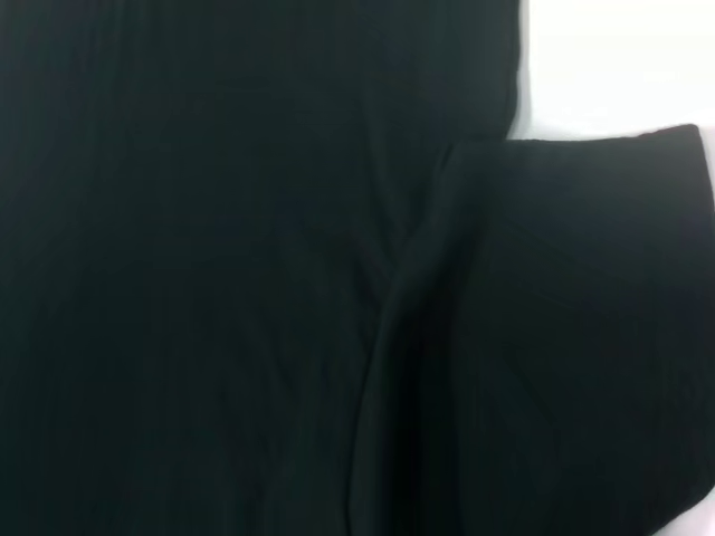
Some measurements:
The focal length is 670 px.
Operator: Do you think pixel x=552, y=64 or pixel x=45, y=300 is closer to the camera?
Robot: pixel x=552, y=64
Operator: Now find how far pixel x=28, y=426 is from pixel x=22, y=460.
Robot: 17 mm
Operator: Give me the depth of pixel x=28, y=426.
Robot: 351 mm
Operator: Find the distance between pixel x=125, y=79 and the camera.
Robot: 410 mm
